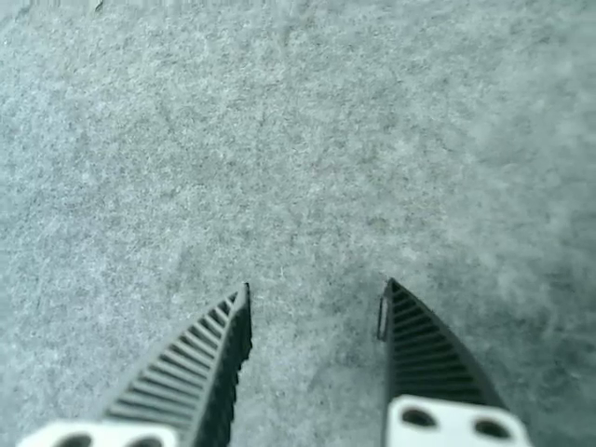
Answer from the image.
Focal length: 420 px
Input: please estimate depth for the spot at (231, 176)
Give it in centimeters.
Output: The camera is 18.9 centimeters from the spot at (231, 176).
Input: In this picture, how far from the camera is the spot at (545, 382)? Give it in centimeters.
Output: I'd estimate 13.3 centimeters.
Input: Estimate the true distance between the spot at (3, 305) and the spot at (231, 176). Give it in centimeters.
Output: approx 13.5 centimeters
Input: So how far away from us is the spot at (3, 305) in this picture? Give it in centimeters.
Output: 21.1 centimeters from the camera.
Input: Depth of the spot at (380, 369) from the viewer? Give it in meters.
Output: I'd estimate 0.150 meters.
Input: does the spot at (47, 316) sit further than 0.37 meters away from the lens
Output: No
